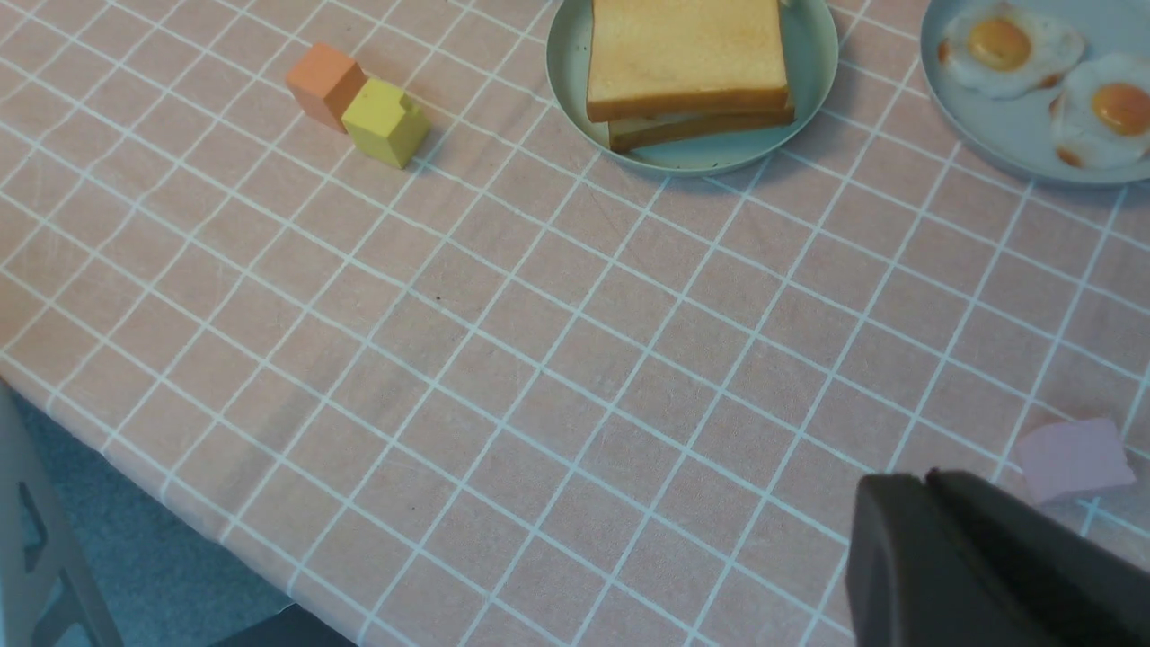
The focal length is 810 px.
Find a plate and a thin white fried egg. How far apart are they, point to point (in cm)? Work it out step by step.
Plate: pixel (704, 155), depth ≈ 52.1 cm
Thin white fried egg: pixel (1008, 48), depth ≈ 52.7 cm
Difference across the image ≈ 20.8 cm
Depth difference = 52.7 − 52.1 = 0.6 cm
Straight-line distance = √(difference across the image² + depth difference²) = √(20.8² + 0.6²) = 20.8 cm
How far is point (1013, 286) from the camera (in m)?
0.474
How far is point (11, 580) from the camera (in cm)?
48.0
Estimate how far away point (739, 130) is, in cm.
52.3
